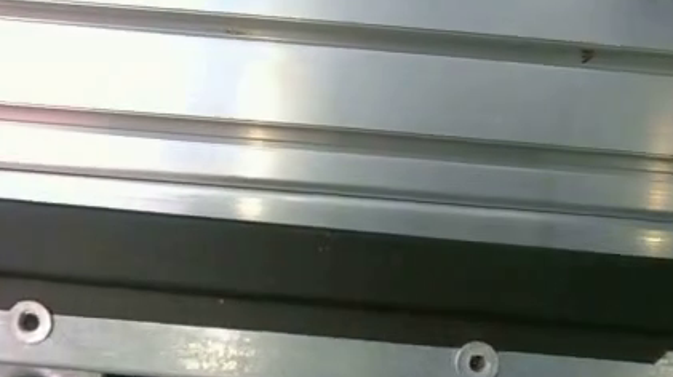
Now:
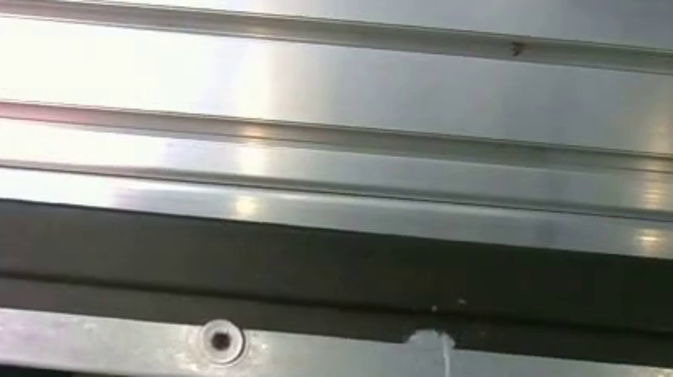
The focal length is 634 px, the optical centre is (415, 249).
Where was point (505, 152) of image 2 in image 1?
[577, 159]
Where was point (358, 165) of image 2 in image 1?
[432, 172]
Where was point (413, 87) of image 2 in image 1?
[486, 94]
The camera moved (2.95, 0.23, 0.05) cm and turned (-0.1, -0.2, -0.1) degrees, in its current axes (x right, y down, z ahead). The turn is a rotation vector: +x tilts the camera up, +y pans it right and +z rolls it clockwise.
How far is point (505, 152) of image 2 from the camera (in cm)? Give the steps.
Match in image 1: (577, 159)
Lens distortion: small
Corrected for the turn = (577, 159) rotated by (0.1, 0.2, 0.1) degrees = (580, 158)
Shift in x = 580 - 505 = 75 px
Pixels from centre = 580 - 415 = 165 px
Depth = (focal length × move right - pixels from centre × move ahead) / shift = (634 × 2.95 - 165 × 0.05) / 75 = (1870.3 - 8.25) / 75 = 1862.05 / 75 = 24.8 cm
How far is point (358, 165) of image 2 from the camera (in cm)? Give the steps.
Match in image 1: (432, 172)
Lens distortion: small
Corrected for the turn = (432, 172) rotated by (0.1, 0.2, 0.1) degrees = (434, 171)
Shift in x = 434 - 358 = 76 px
Pixels from centre = 434 - 415 = 19 px
Depth = (focal length × move right - pixels from centre × move ahead) / shift = (634 × 2.95 - 19 × 0.05) / 76 = (1870.3 - 0.95) / 76 = 1869.35 / 76 = 24.6 cm
